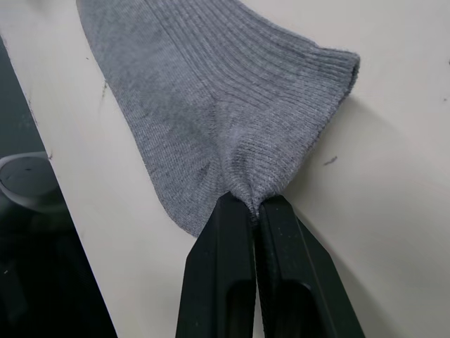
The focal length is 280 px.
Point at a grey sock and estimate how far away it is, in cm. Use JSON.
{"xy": [227, 96], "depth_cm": 10.5}
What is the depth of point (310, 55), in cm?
9.3
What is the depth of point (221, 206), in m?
0.077
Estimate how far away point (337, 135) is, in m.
0.091
